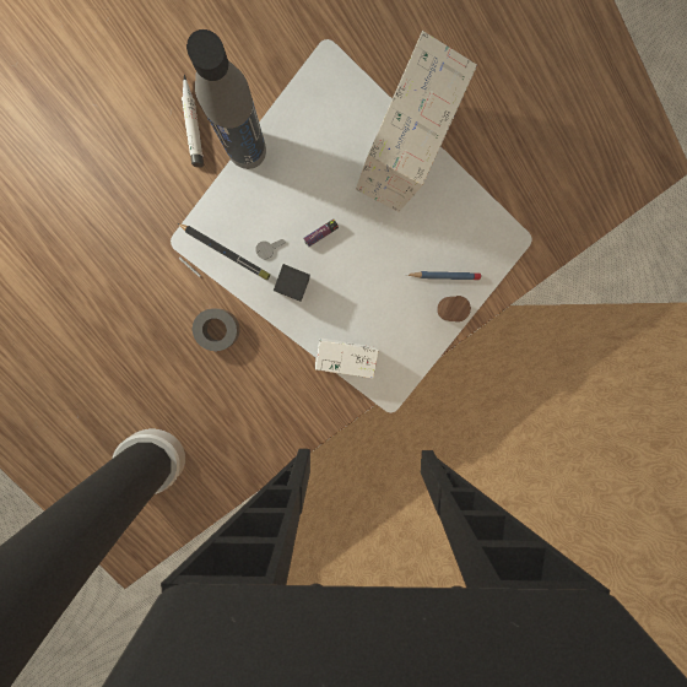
Does the spot at [43, 585] lie farther from the camera than the pen at [447, 275]?

No.

What's the distance to the cylinder at [454, 308] from the camera position (centimeters)? A rough figure will do. Answer in a sentence.

The depth is 42 centimetres.

How far does the camera sit from the block at [292, 282] (centimeters)? A rough figure will do. Answer in a sentence.

I'd say 39 centimetres.

